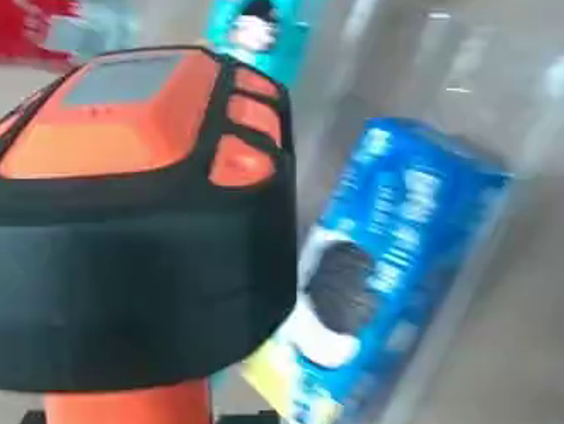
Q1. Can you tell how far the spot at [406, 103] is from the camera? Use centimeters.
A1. 42.1 centimeters

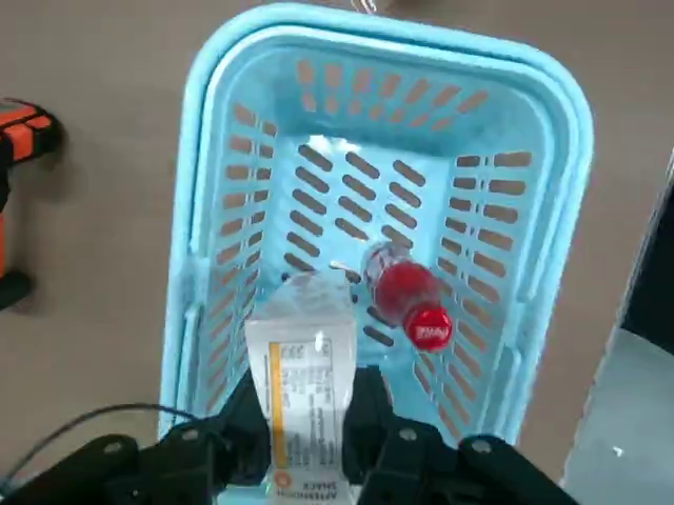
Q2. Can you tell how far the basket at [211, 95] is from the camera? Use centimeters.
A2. 22.2 centimeters

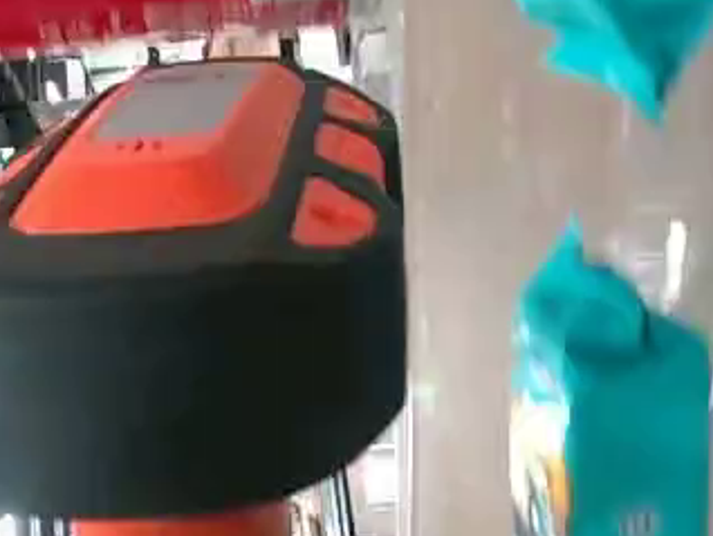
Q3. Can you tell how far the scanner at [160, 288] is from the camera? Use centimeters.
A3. 7.5 centimeters

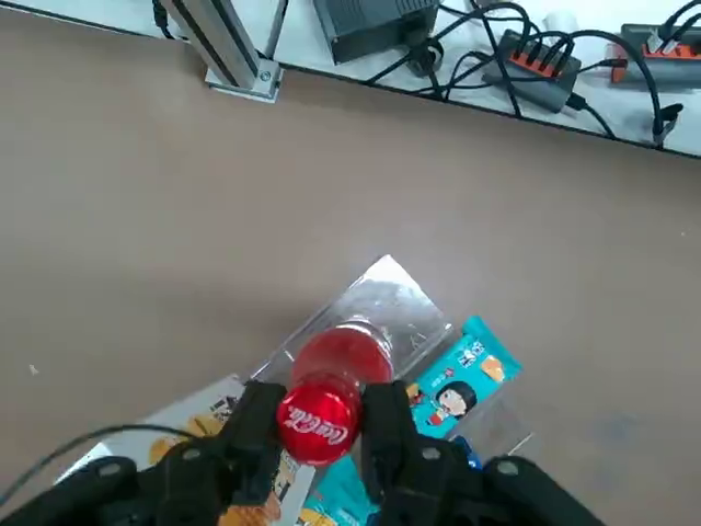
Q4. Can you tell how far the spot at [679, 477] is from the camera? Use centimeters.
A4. 44.1 centimeters

